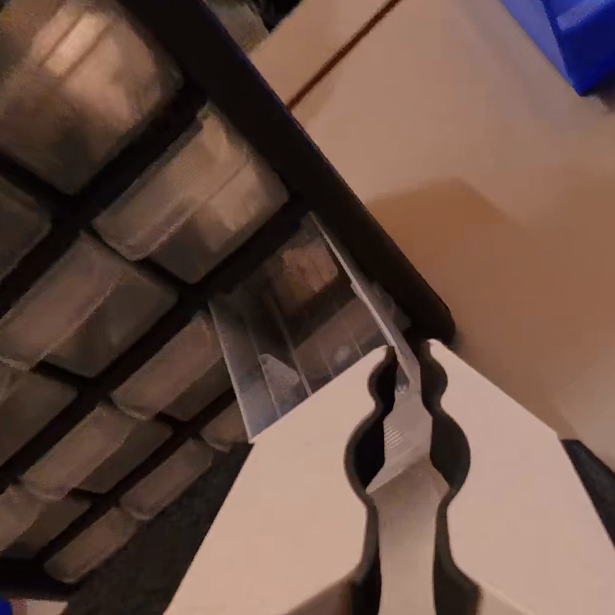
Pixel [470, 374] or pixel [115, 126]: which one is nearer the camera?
pixel [470, 374]
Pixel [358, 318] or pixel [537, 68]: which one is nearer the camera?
pixel [358, 318]
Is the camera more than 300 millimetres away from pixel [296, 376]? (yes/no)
no
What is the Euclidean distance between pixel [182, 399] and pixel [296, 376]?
approx. 56 millimetres
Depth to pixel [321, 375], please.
approx. 229 millimetres
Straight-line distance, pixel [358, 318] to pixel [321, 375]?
approx. 31 millimetres
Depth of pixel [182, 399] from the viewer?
approx. 238 millimetres
